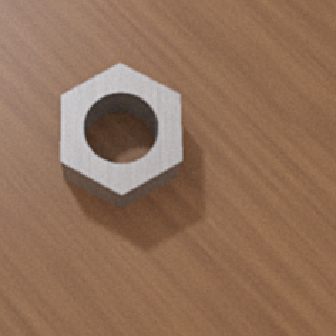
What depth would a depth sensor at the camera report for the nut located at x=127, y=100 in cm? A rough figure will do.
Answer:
Approximately 30 centimeters
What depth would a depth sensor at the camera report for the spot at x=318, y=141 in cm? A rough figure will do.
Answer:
Approximately 32 centimeters
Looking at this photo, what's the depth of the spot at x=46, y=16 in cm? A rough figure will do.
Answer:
Approximately 32 centimeters
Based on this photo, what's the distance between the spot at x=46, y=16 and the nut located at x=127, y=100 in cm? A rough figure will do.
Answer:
Approximately 5 centimeters
